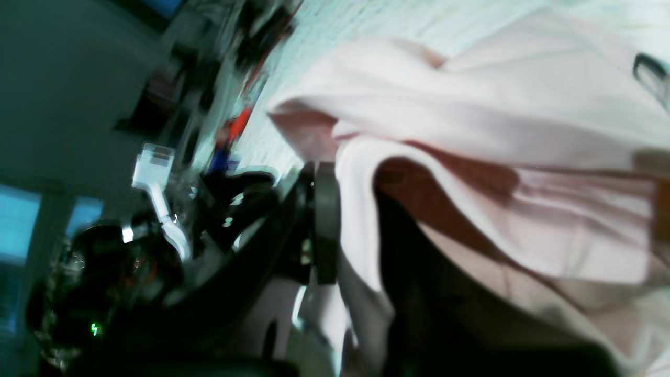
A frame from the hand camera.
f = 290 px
Out of the spot at pixel (328,221) and the spot at pixel (381,26), the one further from the camera is the spot at pixel (381,26).
Out of the spot at pixel (277,151) and the spot at pixel (392,18), the one further from the camera is the spot at pixel (277,151).
Out of the spot at pixel (479,28) and the spot at pixel (244,109), the one further from the camera is the spot at pixel (244,109).
From the spot at pixel (244,109) to the spot at pixel (328,221) it is 50.5 centimetres.
